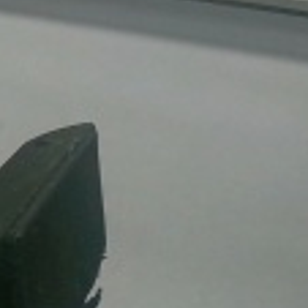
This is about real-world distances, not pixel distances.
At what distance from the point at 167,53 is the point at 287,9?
0.046m

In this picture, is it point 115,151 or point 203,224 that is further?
point 115,151

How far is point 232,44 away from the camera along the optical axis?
0.699 ft

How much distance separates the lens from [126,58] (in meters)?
0.220

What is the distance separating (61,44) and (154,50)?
0.036m

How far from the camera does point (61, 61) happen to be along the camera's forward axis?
0.225 meters

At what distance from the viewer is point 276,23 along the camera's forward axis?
21.5 centimetres

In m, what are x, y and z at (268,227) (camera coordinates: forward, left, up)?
(0.170, -0.034, -0.021)

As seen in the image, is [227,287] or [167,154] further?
[167,154]

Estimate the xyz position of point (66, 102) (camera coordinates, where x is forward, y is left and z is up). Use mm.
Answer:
(214, 29, 18)

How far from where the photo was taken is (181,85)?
20.7 centimetres

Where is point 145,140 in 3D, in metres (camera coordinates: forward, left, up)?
(0.197, 0.002, 0.004)

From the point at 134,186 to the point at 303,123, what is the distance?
0.189 feet

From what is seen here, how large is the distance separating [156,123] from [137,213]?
1.33 inches

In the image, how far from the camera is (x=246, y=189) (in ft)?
0.585

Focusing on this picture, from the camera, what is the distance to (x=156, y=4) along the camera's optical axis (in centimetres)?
23.3

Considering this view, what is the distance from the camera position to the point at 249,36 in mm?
214

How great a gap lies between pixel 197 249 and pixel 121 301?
26 mm

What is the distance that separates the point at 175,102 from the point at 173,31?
0.113ft

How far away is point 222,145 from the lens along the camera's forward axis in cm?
18.9
